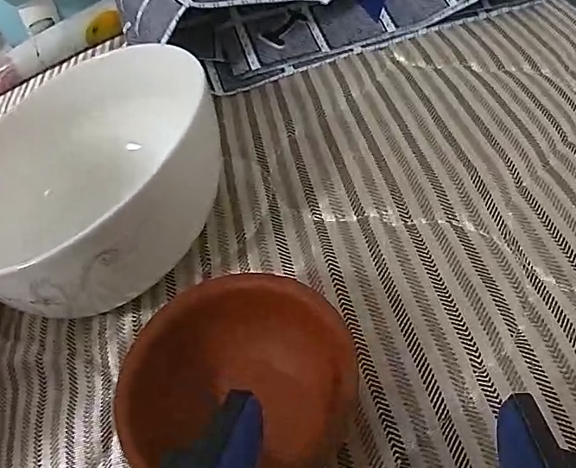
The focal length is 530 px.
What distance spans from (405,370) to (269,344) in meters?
0.043

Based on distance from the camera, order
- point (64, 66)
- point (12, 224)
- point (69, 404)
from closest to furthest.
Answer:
point (69, 404)
point (12, 224)
point (64, 66)

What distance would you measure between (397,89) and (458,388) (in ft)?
0.502

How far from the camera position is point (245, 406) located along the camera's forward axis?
0.344 feet

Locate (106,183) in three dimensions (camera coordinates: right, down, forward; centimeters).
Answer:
(-8.2, -2.3, 22.9)

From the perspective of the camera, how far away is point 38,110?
226 mm

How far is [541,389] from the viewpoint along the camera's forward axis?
0.462ft

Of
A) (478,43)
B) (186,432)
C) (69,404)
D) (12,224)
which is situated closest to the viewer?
(186,432)

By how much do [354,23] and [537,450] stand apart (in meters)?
0.258

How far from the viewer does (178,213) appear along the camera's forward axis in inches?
6.87

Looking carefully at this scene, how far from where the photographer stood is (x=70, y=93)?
0.749 ft

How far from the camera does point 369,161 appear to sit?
0.221 metres

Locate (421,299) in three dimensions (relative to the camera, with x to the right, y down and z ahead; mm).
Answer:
(44, 22, 173)

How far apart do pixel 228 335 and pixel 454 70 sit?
0.178m

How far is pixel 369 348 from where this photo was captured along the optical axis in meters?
0.166

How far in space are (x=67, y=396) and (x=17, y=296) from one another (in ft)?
0.163

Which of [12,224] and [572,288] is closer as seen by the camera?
[572,288]

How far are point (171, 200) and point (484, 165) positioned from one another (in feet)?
0.403

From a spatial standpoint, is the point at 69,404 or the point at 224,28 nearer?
the point at 69,404

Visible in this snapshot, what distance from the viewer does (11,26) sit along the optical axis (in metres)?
0.398

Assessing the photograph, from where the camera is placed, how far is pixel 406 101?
240mm

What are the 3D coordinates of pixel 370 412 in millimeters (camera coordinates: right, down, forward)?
(24, 54, 152)

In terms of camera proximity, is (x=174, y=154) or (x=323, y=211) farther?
(x=323, y=211)
